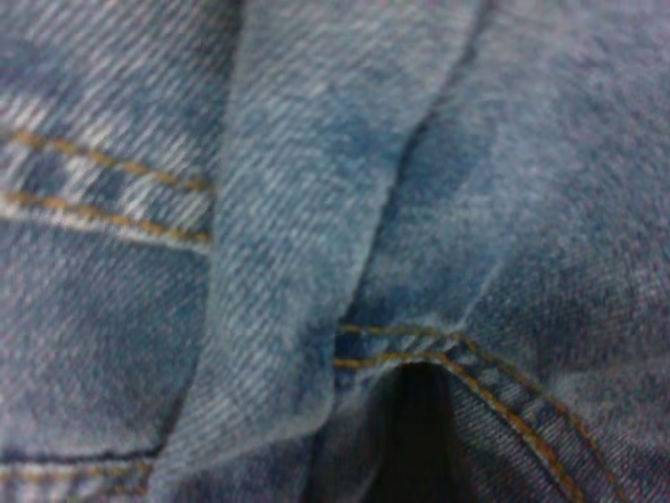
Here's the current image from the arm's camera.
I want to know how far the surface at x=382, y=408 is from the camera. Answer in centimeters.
10.0
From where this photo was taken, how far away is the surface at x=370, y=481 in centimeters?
8.5
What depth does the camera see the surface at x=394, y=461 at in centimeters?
9.0
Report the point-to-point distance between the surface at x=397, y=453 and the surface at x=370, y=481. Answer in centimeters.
0.8
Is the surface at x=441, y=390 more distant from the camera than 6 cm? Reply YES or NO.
YES
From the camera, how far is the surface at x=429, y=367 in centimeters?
10.8
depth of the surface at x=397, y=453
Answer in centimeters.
9.2
